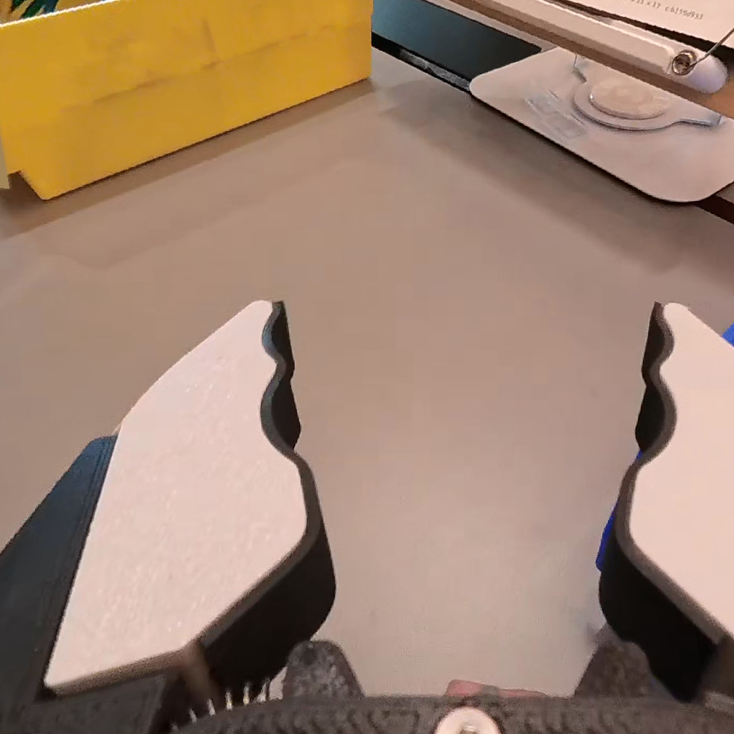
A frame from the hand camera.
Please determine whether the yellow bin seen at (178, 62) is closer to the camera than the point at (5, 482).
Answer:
no
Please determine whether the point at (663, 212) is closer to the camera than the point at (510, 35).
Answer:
yes
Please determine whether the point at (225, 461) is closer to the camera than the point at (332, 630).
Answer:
yes
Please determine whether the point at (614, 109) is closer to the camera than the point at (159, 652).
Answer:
no
